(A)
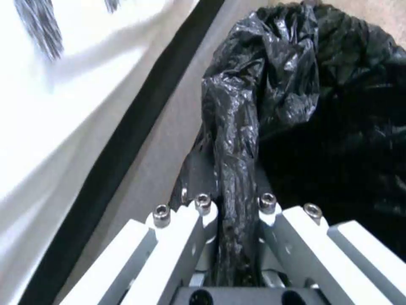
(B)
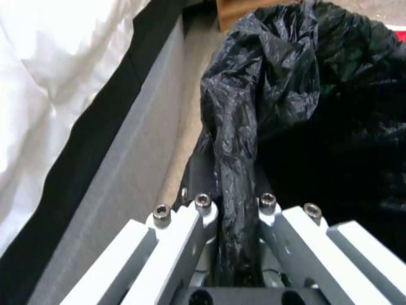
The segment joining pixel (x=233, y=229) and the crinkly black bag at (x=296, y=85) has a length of eighty-one millimetres.
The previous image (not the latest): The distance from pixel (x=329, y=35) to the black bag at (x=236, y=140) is one hundred three millimetres.
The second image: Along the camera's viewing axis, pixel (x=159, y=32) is six hundred thirty-six millimetres out.
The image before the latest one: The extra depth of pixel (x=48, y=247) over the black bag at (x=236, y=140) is eighty-three millimetres.
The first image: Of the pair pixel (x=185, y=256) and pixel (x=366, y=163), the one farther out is pixel (x=366, y=163).
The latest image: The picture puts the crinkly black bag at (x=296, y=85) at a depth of one hundred twenty-seven millimetres.
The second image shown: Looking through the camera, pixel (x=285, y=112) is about one hundred twenty-seven millimetres away.
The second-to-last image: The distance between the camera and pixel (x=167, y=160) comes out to four hundred twenty millimetres.
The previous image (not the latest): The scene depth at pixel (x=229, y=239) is ninety-two millimetres.
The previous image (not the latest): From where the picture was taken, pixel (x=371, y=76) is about one hundred fifty-seven millimetres away.
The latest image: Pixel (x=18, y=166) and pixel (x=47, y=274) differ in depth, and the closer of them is pixel (x=18, y=166).
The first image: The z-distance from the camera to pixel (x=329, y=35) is one hundred forty-eight millimetres.
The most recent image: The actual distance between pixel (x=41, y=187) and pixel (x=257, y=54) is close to two hundred seventy-five millimetres.
